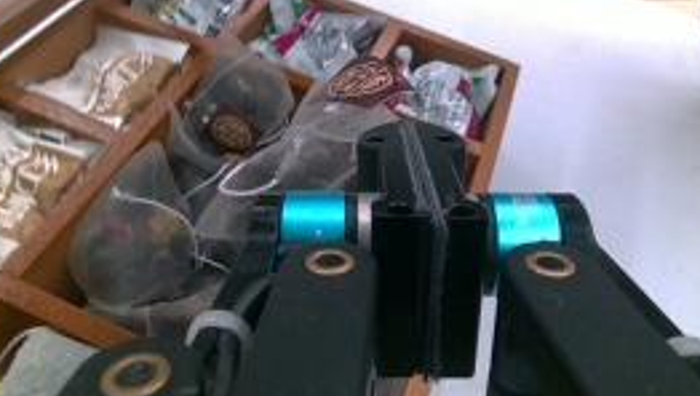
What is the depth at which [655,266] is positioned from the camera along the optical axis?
0.283 meters

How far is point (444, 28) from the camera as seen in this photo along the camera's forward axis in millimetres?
373

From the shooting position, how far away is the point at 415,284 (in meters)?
0.087

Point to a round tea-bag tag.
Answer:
(364, 78)

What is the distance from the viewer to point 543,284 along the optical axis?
71 millimetres

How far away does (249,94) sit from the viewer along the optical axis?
22.6 centimetres

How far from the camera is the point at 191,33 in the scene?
251 mm

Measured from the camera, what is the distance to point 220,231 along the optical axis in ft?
0.671

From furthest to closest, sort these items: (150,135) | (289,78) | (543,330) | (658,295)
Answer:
1. (658,295)
2. (289,78)
3. (150,135)
4. (543,330)

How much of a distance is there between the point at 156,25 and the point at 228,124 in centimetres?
6.7

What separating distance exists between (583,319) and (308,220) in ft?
0.138

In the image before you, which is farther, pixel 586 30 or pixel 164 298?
pixel 586 30

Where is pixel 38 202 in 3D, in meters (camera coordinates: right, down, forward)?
(-0.108, 0.001, 0.202)

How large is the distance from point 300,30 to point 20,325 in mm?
170

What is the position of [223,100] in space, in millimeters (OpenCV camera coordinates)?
(-50, -38, 226)

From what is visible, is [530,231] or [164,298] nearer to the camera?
[530,231]

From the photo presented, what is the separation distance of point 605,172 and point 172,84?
0.230 meters

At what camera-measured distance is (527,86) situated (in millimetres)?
350
